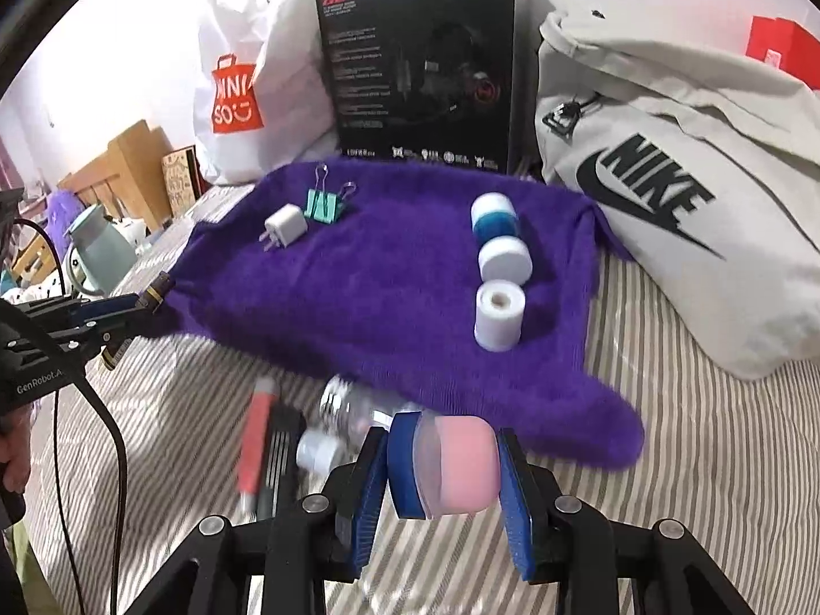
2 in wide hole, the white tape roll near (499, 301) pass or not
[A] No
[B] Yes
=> [B]
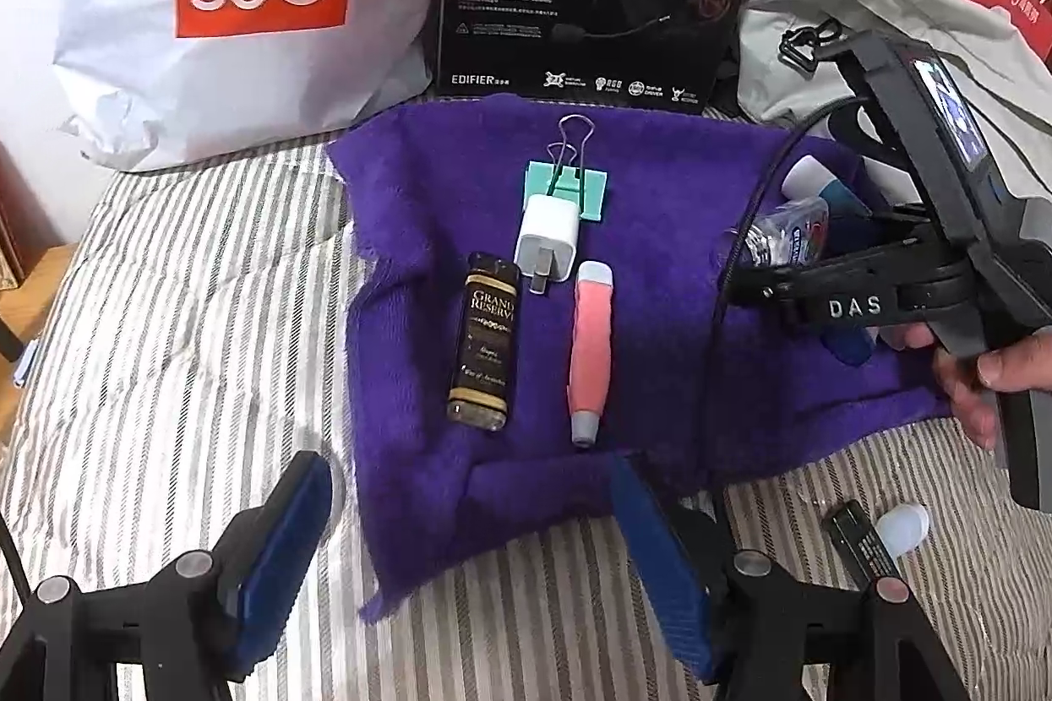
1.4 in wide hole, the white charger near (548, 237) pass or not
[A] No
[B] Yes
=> [B]
